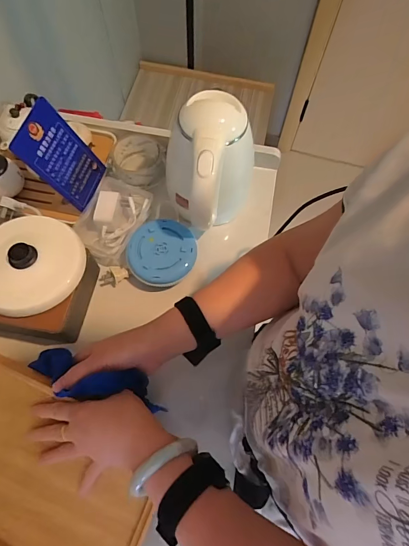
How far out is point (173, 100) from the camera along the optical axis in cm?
120.3

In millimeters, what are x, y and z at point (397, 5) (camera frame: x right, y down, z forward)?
(630, -872, 1136)

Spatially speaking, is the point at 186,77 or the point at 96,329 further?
the point at 186,77

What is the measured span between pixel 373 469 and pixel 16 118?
66.9cm

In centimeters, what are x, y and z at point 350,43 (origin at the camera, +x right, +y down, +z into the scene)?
(50.9, -80.0, 121.3)

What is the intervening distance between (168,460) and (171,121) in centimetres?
115.8

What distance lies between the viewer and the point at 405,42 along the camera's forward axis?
1255 mm

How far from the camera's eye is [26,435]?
408mm

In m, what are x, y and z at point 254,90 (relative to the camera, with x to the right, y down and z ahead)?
(0.167, -0.610, 1.166)

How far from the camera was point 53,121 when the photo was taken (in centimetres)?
50.9

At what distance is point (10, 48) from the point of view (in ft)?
3.086

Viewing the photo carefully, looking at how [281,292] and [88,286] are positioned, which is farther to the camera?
[88,286]

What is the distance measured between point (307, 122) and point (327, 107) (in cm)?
9.2

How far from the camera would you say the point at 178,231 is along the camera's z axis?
1.785 feet

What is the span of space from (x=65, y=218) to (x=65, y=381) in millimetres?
298

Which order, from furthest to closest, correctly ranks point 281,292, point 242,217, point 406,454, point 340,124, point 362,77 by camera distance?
point 340,124, point 362,77, point 242,217, point 281,292, point 406,454

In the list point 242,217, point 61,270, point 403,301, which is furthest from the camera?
point 242,217

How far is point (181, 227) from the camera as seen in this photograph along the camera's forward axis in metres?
0.545

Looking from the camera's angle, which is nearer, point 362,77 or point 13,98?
point 13,98

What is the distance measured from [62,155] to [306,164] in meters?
1.344

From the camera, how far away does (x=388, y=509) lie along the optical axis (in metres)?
0.166

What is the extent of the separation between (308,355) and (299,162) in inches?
60.15

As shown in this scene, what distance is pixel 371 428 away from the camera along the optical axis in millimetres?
196
